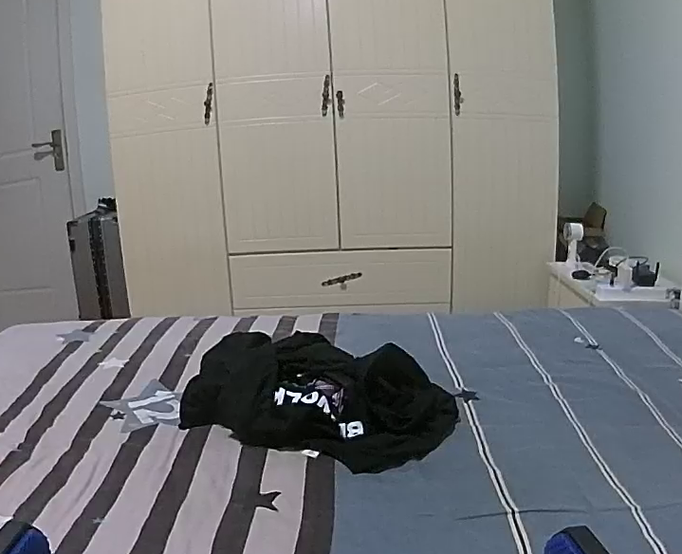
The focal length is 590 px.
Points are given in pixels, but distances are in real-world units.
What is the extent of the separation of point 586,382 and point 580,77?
5.980 ft

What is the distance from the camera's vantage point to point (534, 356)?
1169mm

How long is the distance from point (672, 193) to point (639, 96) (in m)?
0.434

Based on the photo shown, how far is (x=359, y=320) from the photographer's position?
4.683ft

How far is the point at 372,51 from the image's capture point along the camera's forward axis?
184.9cm

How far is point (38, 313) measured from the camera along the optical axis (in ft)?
8.536

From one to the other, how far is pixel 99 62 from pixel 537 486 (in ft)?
8.026

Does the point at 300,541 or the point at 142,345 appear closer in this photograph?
the point at 300,541

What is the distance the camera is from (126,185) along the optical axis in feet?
6.332

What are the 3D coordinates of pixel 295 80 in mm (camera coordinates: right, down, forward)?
(-140, -657, 1865)

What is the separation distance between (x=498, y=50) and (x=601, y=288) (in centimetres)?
86.5

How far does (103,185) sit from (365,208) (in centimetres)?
125.6

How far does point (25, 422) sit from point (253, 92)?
1320 millimetres

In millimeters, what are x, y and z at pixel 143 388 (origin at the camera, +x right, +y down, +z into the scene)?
(-379, 210, 1066)

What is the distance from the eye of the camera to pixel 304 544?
644 millimetres

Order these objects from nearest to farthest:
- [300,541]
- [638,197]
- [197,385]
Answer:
[300,541] → [197,385] → [638,197]

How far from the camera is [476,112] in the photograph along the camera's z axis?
1901 millimetres

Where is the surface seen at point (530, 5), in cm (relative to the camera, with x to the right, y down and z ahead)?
(66.7, -96.1, 181.6)

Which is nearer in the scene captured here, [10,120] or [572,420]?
[572,420]

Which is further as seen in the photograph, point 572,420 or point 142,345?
point 142,345

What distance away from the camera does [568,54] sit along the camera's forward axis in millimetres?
2346

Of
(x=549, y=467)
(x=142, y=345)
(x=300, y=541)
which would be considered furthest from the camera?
(x=142, y=345)

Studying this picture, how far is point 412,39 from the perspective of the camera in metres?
1.842
